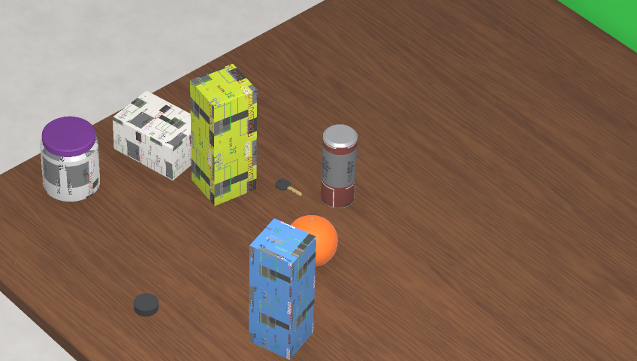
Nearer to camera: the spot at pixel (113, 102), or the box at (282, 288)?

The box at (282, 288).

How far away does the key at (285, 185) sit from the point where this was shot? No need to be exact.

3.8 meters.

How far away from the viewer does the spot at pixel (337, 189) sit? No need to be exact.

3.7 meters.

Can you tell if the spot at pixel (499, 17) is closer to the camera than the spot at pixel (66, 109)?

Yep.

